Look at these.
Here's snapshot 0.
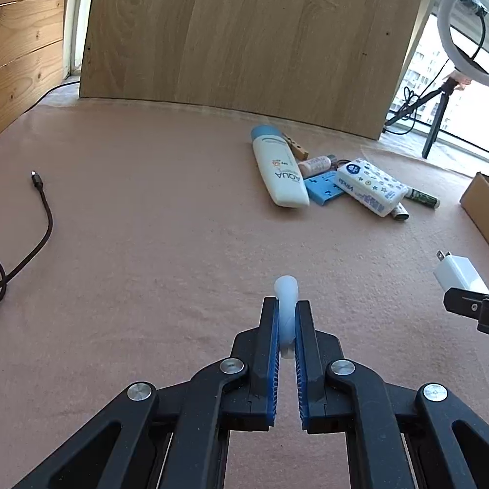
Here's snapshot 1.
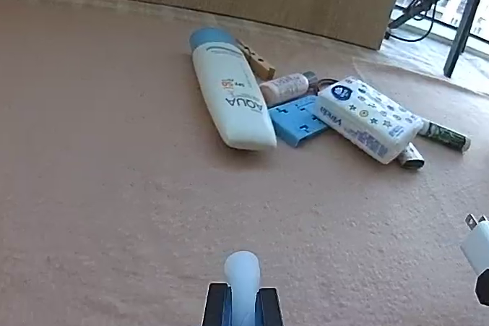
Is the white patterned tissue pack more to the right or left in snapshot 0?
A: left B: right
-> B
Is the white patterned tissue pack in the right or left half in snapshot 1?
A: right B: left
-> A
